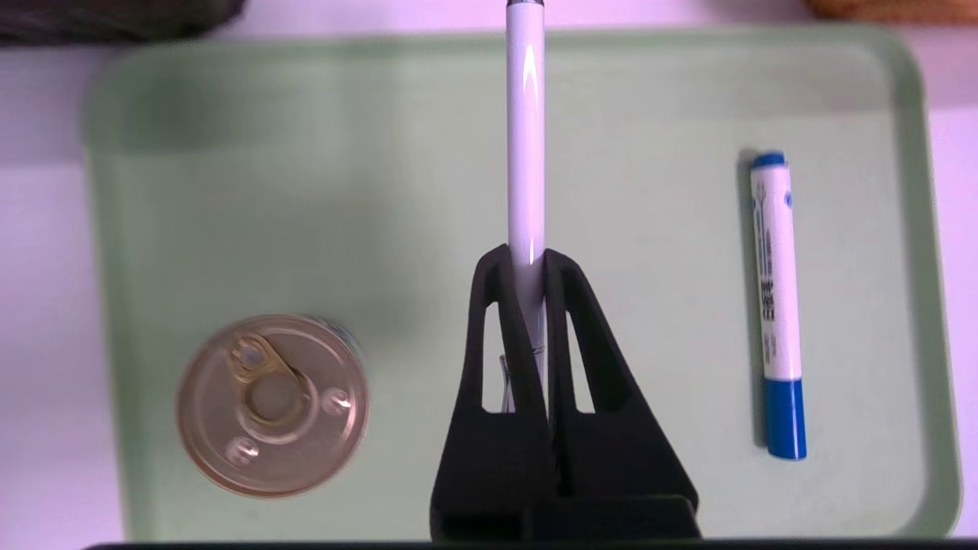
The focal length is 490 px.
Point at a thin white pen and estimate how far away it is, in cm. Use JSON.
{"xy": [531, 166], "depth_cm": 11.4}
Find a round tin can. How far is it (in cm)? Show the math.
Pixel: (273, 388)
Opposite edges: (177, 406), (367, 406)
Size in pixels = 367 − 177 = 190 px
Physical size ≈ 6.6 cm
Distance from the camera = focal length × physical size / size in pixels = 490 × 6.6 / 190 = 17.0 cm
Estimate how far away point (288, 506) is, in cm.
21.2
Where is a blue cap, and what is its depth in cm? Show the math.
Pixel: (782, 390)
Opposite edges: (785, 381), (786, 459)
Size in pixels = √((786 − 785)² + (459 − 381)²) = 78 px
Physical size ≈ 3.7 cm
Distance from the camera = focal length × physical size / size in pixels = 490 × 3.7 / 78 = 23.2 cm
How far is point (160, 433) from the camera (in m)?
0.206
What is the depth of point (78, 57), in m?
0.204
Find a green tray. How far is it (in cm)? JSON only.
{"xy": [296, 159], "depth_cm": 21.5}
